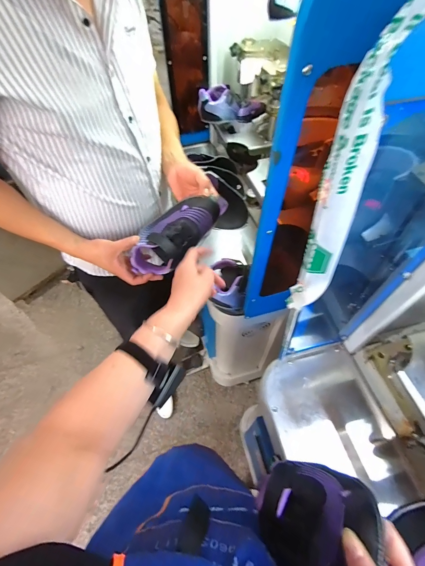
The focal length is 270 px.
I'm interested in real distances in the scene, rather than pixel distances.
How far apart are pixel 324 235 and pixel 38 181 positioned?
55.2cm

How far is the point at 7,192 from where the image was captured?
541 millimetres

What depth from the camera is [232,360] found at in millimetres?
1104

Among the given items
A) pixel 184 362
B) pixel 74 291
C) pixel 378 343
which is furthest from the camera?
pixel 74 291

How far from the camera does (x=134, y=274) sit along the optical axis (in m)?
0.616

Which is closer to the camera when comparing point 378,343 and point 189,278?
point 189,278

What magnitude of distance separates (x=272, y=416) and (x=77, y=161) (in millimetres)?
635

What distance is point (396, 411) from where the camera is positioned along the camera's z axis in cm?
57.8

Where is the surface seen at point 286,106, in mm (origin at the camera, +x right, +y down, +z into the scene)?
(80, -193, 296)

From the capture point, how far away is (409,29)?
142 mm

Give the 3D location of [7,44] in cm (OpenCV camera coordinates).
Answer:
(-27.8, -32.4, 36.9)

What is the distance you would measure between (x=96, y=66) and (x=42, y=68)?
3.59 inches

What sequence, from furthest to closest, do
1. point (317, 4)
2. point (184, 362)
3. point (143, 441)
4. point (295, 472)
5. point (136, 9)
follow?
1. point (184, 362)
2. point (143, 441)
3. point (136, 9)
4. point (295, 472)
5. point (317, 4)

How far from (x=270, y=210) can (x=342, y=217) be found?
190 millimetres

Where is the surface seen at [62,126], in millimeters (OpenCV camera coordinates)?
(-251, -262, 454)

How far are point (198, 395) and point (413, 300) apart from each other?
3.785 ft

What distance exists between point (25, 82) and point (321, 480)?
0.686 metres

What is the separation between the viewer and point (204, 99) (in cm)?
81.6

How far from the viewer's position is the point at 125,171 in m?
0.558

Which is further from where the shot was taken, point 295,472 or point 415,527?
point 415,527

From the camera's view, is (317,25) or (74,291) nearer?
(317,25)

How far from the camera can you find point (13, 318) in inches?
64.02

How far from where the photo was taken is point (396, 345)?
2.124 feet
